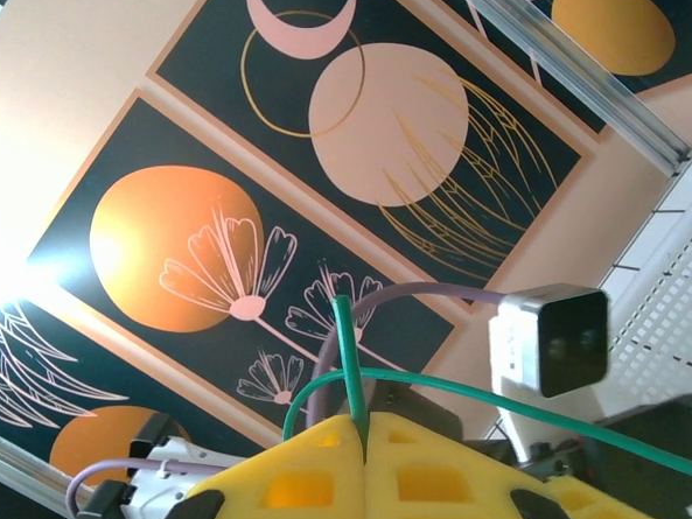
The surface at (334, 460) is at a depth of 71mm.
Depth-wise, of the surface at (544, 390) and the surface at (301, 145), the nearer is the surface at (544, 390).
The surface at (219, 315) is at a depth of 732mm.
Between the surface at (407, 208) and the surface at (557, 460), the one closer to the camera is the surface at (557, 460).
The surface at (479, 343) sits 765mm from the camera.
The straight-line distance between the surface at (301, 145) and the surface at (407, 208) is 193mm.
